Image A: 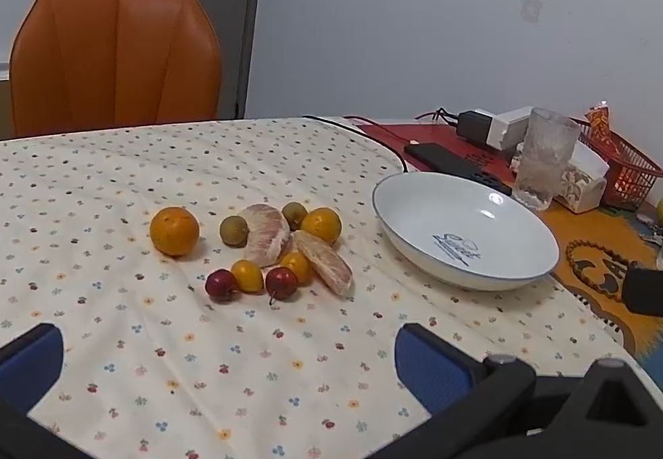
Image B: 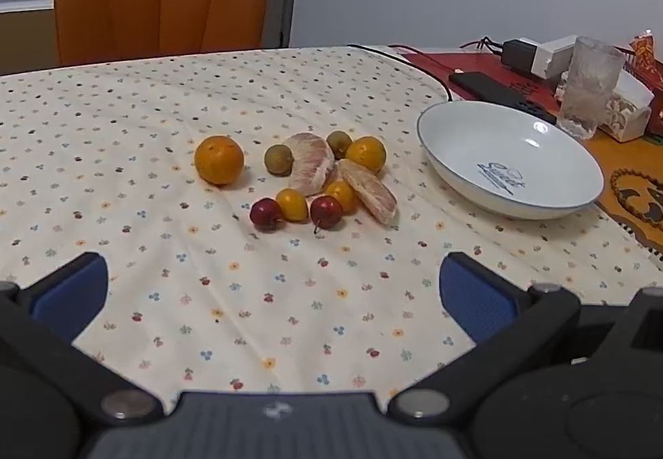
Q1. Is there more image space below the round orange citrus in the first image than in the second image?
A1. no

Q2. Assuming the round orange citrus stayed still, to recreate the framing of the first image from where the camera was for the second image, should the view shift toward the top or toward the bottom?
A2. toward the top

